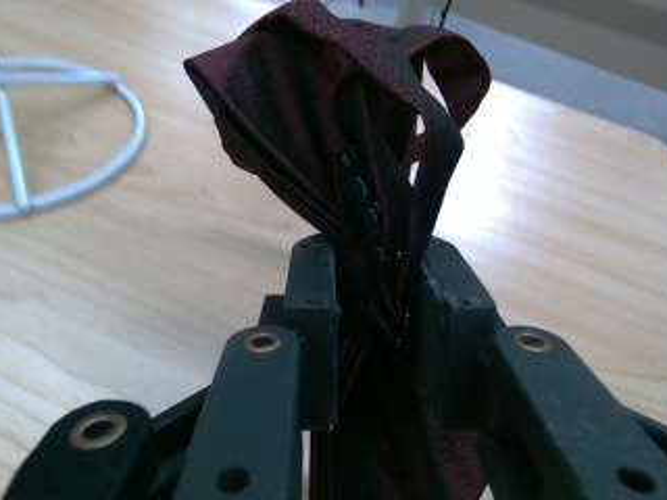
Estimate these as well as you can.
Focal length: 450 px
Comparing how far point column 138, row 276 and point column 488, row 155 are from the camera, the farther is point column 488, row 155.
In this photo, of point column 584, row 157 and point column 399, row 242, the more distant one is point column 584, row 157.
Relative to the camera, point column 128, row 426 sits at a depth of 5.7 cm.
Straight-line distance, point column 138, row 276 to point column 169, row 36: 22.7 cm.
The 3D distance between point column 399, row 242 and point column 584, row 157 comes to 30.7 cm.
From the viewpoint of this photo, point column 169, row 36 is 34.7 cm away.
